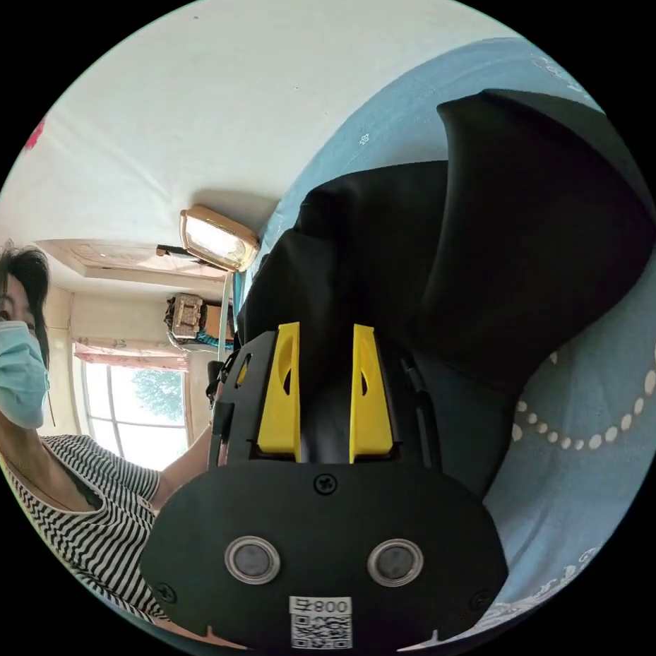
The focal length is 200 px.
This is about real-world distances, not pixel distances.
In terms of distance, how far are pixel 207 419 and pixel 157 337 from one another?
47.05 inches

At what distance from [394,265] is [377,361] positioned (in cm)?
9.0

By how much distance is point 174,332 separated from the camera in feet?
5.048

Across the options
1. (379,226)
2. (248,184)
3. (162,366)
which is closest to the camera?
(379,226)

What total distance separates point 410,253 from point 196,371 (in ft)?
8.715

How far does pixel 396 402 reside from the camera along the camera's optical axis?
7.3cm

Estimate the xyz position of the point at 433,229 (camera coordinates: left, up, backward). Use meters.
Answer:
(-0.074, 0.069, -0.120)

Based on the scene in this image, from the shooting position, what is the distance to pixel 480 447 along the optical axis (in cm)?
8.1

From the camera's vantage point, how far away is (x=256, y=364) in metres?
0.088

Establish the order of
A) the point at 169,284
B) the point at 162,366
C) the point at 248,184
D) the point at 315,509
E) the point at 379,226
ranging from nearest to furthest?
the point at 315,509, the point at 379,226, the point at 248,184, the point at 169,284, the point at 162,366

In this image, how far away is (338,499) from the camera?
0.039m

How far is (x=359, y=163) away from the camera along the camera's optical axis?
0.214 meters

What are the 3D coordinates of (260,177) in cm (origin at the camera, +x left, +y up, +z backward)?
(17.5, 39.3, -42.2)

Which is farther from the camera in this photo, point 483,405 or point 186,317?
point 186,317

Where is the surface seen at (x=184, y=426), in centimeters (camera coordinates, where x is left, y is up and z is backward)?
(190.9, -130.0, -207.0)

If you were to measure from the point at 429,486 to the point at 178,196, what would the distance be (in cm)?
78.0

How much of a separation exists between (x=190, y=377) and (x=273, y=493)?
2.701 metres

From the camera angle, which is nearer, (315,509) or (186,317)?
(315,509)

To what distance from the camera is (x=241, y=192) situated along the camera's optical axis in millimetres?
471

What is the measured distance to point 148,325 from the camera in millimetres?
1815

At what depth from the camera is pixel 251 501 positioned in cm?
3.8

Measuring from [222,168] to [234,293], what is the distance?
1.879 feet

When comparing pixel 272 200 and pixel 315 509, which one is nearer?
pixel 315 509
